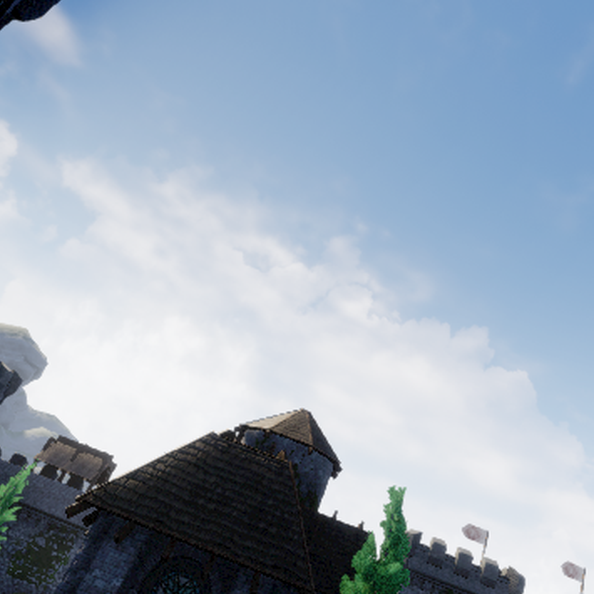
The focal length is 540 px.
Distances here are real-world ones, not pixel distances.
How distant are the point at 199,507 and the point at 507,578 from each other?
43.1m

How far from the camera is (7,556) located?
180ft

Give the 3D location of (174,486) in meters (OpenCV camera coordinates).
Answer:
(-3.41, 5.65, 17.78)

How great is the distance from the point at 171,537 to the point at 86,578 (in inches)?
90.7

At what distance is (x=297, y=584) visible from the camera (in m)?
15.7

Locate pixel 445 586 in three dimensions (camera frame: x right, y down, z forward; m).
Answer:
(13.99, 25.75, 48.67)

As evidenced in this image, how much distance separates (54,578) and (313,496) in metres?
35.2

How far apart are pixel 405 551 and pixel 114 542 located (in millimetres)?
9201

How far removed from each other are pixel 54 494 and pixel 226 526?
4570cm

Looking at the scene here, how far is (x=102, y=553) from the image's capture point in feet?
54.5

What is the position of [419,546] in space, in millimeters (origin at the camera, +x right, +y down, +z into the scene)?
(11911, 22746, 50126)

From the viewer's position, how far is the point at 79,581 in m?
16.5

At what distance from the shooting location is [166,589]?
1669cm

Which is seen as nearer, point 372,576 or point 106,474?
point 372,576

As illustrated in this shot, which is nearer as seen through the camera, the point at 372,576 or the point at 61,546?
the point at 372,576

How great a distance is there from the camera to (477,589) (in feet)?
159

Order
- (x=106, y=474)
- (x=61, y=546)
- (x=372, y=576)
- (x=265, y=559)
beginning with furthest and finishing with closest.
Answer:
(x=106, y=474)
(x=61, y=546)
(x=372, y=576)
(x=265, y=559)

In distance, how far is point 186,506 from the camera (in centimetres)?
1726

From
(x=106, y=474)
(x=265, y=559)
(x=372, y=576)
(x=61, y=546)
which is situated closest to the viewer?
(x=265, y=559)

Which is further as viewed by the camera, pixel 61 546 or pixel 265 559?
pixel 61 546

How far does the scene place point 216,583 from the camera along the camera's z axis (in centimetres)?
1638

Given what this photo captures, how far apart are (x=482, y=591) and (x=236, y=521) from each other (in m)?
41.4

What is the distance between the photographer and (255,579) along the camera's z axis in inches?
623
